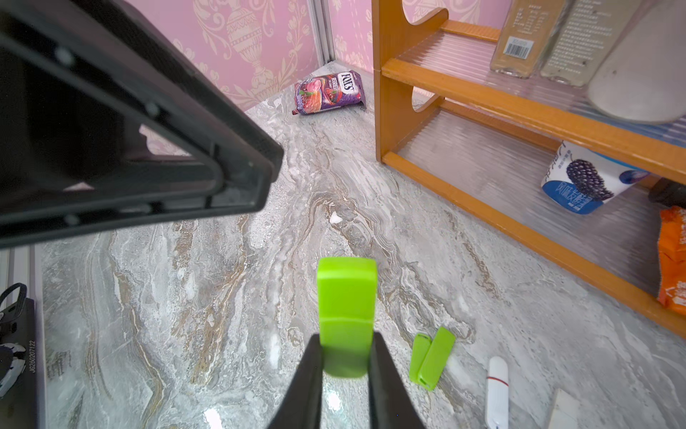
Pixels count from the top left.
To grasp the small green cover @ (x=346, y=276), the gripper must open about 1.8 cm.
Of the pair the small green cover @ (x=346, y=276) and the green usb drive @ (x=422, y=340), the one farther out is the green usb drive.
